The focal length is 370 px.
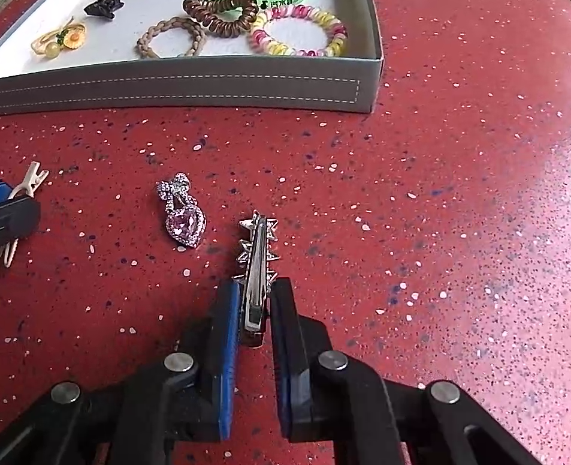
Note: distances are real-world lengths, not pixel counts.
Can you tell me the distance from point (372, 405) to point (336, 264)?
91 mm

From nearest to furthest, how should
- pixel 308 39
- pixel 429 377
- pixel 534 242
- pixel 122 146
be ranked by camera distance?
pixel 429 377, pixel 534 242, pixel 122 146, pixel 308 39

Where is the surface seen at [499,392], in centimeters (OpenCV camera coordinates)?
(9.1, 6.8, 12.5)

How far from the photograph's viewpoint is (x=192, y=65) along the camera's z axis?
0.563 feet

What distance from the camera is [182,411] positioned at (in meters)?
0.07

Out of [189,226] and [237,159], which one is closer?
[189,226]

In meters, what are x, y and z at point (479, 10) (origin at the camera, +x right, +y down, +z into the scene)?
(0.186, -0.197, 0.261)

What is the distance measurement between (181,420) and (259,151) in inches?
5.62

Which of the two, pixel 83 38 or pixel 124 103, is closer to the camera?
pixel 124 103

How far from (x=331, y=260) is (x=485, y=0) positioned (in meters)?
0.32

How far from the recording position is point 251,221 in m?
0.16

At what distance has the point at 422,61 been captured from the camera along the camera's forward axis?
0.22m

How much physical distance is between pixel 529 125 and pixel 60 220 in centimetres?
28.2

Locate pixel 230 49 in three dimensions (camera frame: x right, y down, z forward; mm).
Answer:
(-35, -120, 220)

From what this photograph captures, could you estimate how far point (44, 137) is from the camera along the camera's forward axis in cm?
19.6

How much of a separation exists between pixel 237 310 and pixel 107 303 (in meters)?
0.08

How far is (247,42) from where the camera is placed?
223 mm

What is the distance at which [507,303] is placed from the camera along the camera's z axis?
0.14 m

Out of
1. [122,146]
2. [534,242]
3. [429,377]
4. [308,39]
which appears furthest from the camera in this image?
[308,39]

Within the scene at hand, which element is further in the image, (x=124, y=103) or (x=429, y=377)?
(x=124, y=103)

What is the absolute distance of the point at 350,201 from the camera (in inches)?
6.67

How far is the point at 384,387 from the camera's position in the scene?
0.07 m

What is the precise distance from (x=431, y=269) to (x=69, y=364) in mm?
163
